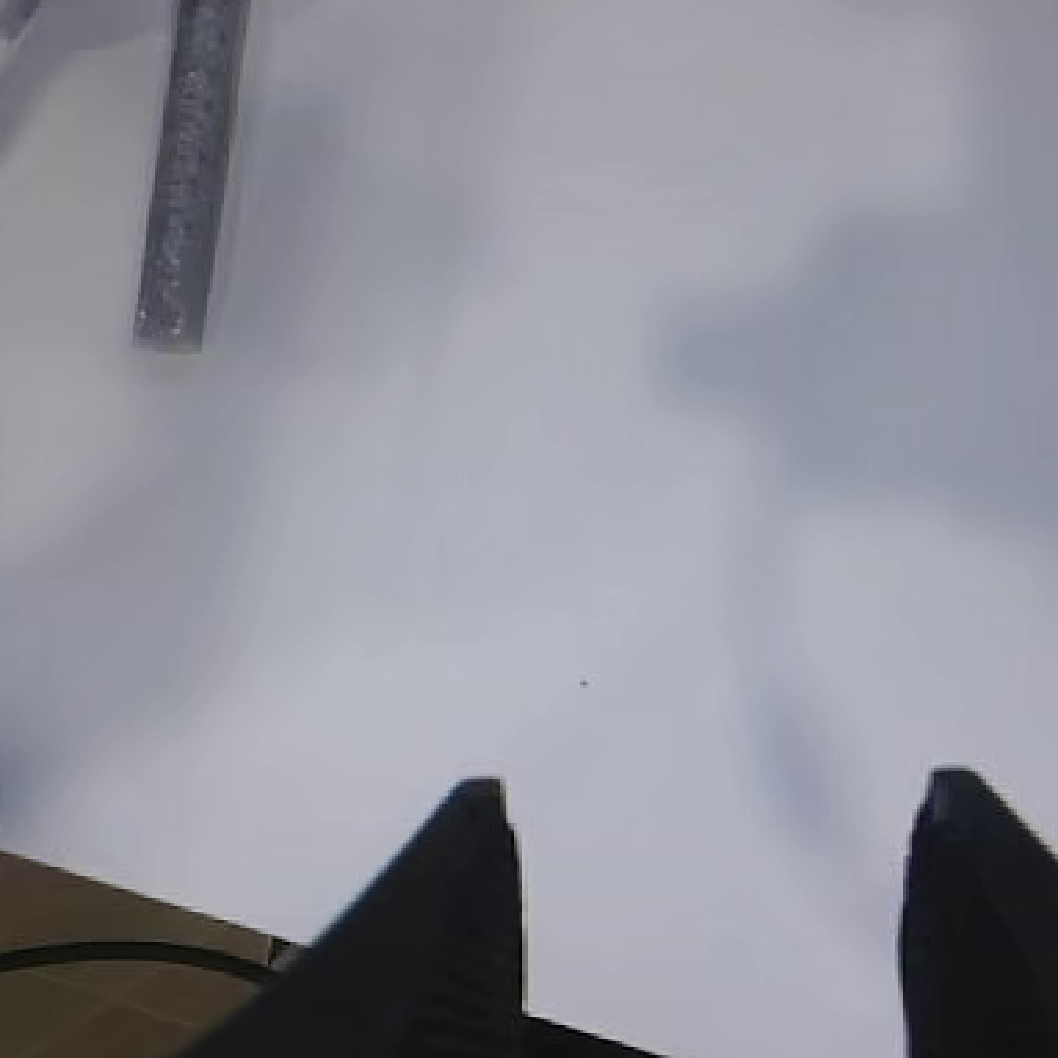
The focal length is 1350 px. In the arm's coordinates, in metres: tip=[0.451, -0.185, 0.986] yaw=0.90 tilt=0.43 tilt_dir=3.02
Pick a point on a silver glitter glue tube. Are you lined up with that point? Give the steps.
Silver glitter glue tube: at (194, 125)
Spot straight below the gripper: (887, 584)
Gap right in the image ≈ -0.179 m
Gap up in the image ≈ 0.115 m
Image right, in the arm's axes = (cos(yaw), sin(yaw)) = (cos(0.90), sin(0.90)) = (0.622, 0.783)
Image up, in the arm's axes = (-sin(yaw), cos(yaw)) = (-0.783, 0.622)
Move = gap right × image right + gap up × image up = -0.179 × (0.622, 0.783) + 0.115 × (-0.783, 0.622) = (-0.201, -0.069) m
New position = tip + move = (0.451, -0.185) + (-0.201, -0.069) = (0.250, -0.254) m
Distance to move = √((-0.201)² + (-0.069)²) = 0.213 m
Lined up (within 0.02 m)? 0.213 ≥ 0.02, so no
